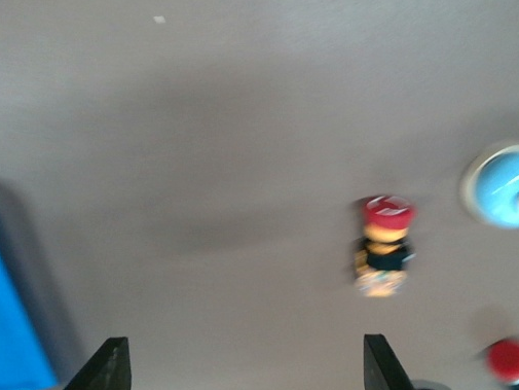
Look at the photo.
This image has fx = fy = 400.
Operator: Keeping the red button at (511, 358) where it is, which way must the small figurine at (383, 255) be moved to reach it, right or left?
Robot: Right
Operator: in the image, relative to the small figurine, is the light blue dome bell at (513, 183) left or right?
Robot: Right
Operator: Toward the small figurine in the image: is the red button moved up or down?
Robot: Up
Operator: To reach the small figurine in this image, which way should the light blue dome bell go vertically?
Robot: Down
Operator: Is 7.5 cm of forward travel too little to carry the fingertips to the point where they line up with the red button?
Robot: Yes
